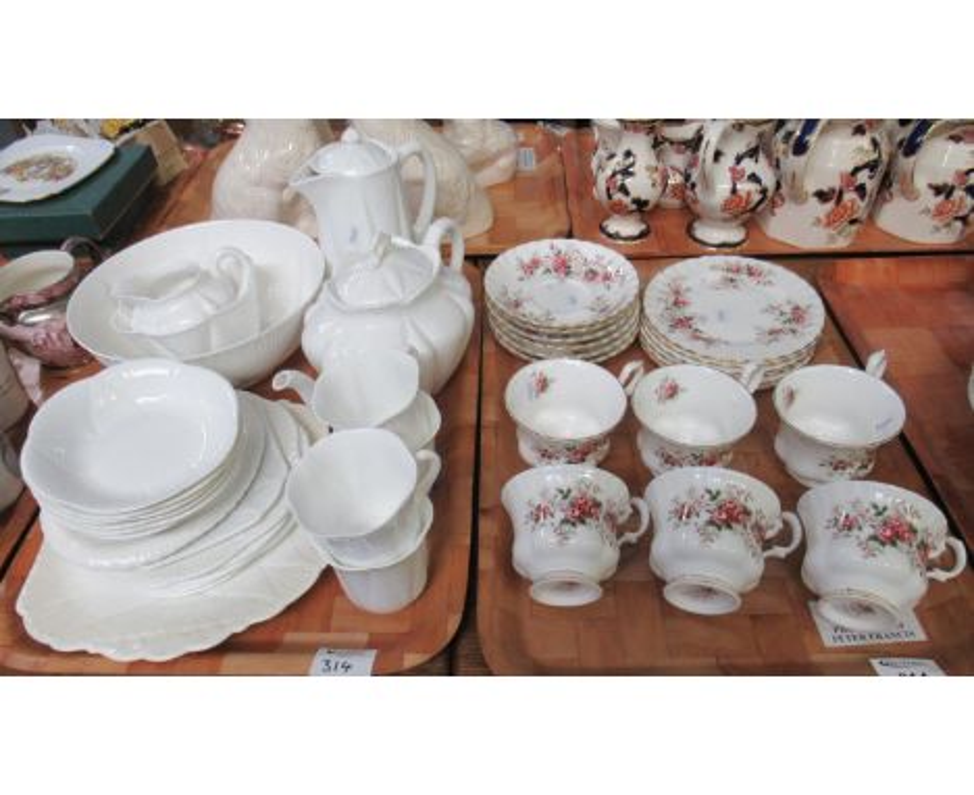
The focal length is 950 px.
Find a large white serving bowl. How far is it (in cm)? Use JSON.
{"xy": [196, 244], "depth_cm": 95.0}
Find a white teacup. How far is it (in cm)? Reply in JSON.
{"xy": [873, 552], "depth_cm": 70.0}
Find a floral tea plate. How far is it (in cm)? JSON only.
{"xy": [733, 309], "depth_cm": 95.0}
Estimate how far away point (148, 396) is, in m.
0.754
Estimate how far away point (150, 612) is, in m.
0.693
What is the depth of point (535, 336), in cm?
90.7
